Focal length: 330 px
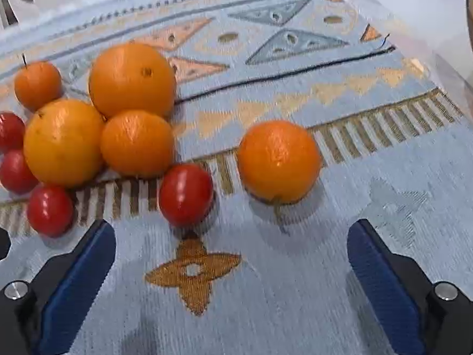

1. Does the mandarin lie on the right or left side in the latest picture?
left
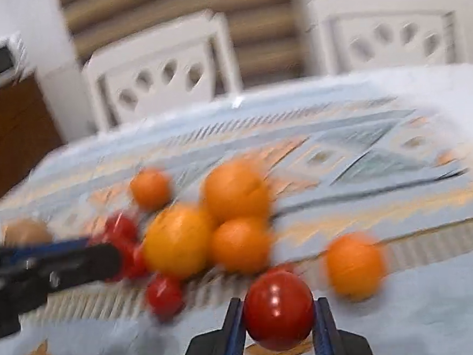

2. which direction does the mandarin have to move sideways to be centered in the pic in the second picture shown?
left
